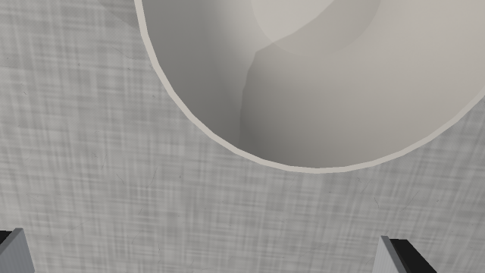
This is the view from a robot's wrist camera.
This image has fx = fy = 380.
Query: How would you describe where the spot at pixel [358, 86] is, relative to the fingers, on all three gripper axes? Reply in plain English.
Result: 70 mm to the right, 6 mm up and 121 mm forward in the gripper frame.
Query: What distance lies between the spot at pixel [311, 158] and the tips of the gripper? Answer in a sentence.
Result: I'd put it at 103 mm.
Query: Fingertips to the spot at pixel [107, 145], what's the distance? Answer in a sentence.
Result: Distance is 162 mm.
